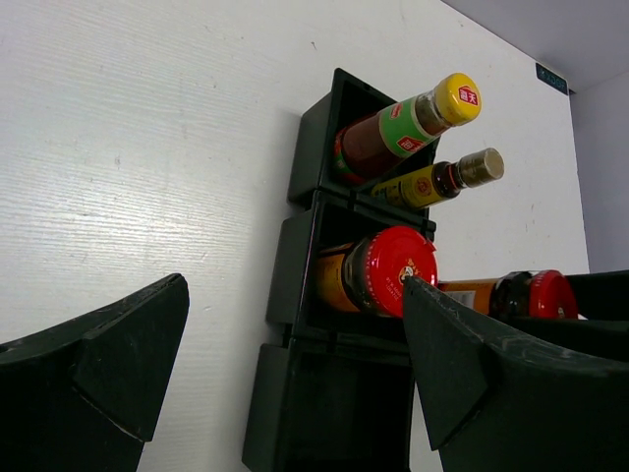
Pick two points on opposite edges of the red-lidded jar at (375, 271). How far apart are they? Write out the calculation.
True size ~ 9.3 cm
Opposite edges: (316, 271), (436, 271)
Size in the image = 436 - 316 = 120 px
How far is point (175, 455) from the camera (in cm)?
30.5
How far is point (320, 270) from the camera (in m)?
0.32
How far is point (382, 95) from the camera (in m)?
0.37
